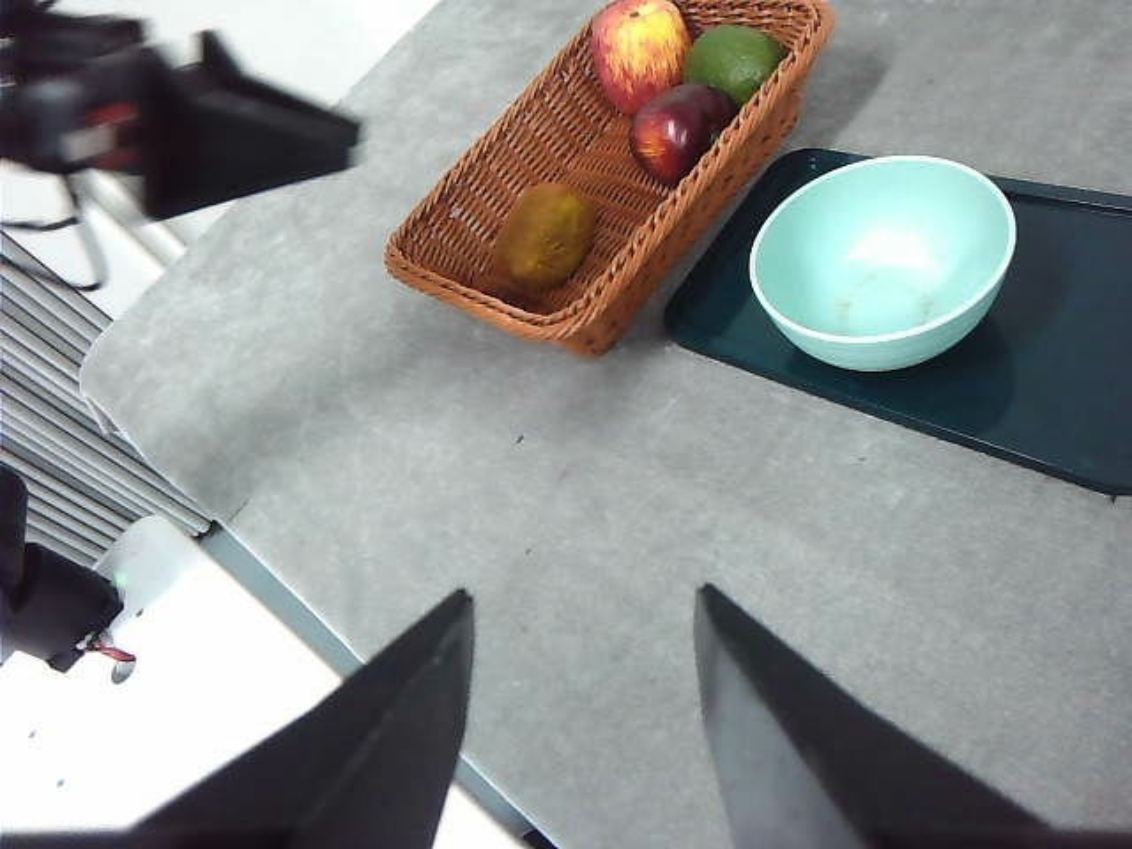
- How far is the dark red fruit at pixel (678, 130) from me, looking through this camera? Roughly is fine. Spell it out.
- forty-nine centimetres
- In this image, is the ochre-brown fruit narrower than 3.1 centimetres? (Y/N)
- N
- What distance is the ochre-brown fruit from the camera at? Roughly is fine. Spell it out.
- forty-nine centimetres
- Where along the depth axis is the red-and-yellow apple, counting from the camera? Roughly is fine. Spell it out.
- fifty-four centimetres
